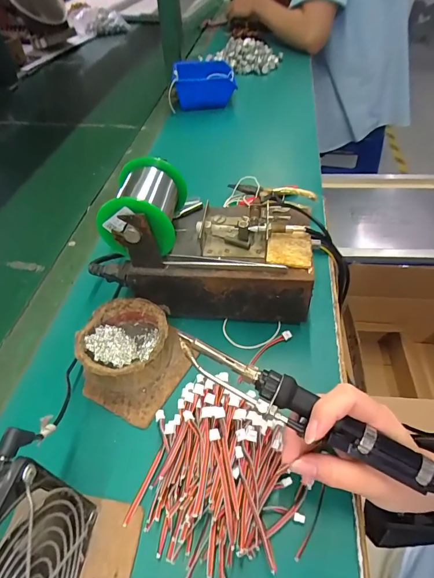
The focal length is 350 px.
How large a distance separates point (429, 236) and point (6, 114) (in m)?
1.258

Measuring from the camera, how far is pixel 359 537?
24.9cm

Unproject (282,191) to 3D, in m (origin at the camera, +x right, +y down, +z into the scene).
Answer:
(0.094, -0.141, 0.507)

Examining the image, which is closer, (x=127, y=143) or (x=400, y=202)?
(x=127, y=143)

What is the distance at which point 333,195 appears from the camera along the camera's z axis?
48.64 inches

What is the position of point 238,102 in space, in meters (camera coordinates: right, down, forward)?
(0.047, -0.401, 0.759)

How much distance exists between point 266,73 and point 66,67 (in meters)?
0.679

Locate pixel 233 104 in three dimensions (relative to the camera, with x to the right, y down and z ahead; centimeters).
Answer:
(3.6, -39.9, 76.1)

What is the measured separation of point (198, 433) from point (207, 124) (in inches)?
28.95

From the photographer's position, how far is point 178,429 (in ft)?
0.934

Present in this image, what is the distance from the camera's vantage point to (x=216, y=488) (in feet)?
0.825

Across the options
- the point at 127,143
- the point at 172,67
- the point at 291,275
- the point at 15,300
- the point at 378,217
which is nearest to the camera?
the point at 291,275

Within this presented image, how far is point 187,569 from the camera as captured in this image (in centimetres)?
23.9

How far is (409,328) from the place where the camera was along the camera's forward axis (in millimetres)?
1155

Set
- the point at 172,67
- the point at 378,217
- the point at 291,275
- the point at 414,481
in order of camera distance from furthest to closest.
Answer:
1. the point at 378,217
2. the point at 172,67
3. the point at 291,275
4. the point at 414,481

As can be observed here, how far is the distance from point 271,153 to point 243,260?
73.6 centimetres

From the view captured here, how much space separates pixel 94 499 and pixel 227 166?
2.863 feet

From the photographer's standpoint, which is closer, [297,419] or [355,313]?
[297,419]

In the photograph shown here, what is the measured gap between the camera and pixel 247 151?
3.076 ft

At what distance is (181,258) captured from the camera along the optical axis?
342 mm

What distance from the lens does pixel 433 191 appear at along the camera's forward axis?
45.32 inches

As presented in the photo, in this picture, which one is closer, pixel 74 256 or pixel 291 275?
pixel 291 275

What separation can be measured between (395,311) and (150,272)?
99.5cm
